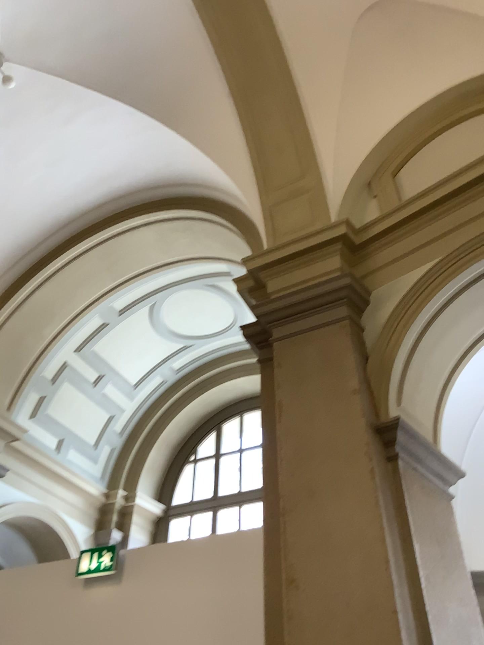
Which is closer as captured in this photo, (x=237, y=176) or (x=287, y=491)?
(x=287, y=491)

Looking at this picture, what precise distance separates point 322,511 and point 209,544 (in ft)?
5.16

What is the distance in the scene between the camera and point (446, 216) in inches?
140

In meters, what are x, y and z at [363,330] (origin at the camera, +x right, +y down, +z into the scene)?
(0.78, 0.06, 3.51)

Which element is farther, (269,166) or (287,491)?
(269,166)

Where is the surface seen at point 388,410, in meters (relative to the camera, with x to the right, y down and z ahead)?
(0.87, 0.54, 3.22)

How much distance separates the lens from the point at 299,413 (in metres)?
3.22

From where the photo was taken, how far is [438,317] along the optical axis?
347 cm

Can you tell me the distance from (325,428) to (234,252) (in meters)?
2.18

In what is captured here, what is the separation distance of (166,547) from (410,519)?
2143mm

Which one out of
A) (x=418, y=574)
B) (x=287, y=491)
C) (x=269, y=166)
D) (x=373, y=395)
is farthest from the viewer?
(x=269, y=166)

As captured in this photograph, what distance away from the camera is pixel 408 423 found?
3574 mm

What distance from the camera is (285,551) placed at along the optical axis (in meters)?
2.73

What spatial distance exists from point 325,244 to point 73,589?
3.41 meters

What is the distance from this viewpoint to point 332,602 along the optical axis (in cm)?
249

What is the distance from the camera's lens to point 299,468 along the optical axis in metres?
2.99

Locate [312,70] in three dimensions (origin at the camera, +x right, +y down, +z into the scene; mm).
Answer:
(566, -2039, 4375)

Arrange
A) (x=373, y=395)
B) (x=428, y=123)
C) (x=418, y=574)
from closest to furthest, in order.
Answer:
(x=418, y=574)
(x=373, y=395)
(x=428, y=123)

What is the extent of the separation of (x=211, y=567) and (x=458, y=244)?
2825 millimetres

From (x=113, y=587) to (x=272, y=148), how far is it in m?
3.77

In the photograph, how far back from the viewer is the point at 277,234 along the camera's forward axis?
4391mm

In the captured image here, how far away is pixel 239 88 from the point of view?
15.2 feet

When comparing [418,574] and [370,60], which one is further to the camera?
[370,60]
